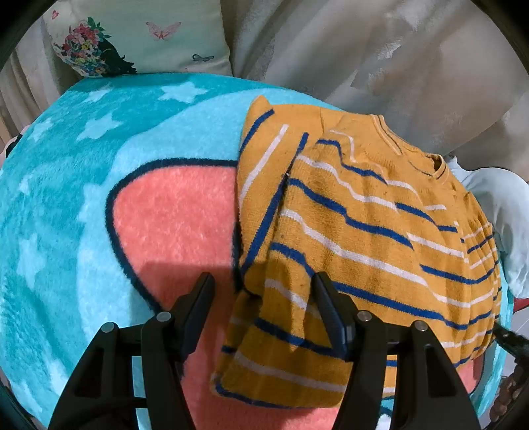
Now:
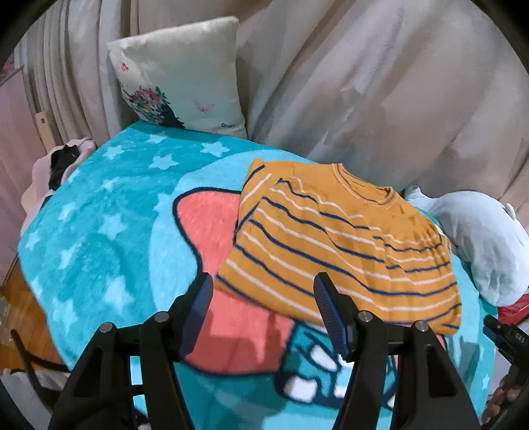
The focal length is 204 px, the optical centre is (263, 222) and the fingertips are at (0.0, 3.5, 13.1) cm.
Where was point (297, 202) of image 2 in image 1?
[356, 186]
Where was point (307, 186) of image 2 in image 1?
[356, 150]
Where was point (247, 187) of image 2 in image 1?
[248, 152]
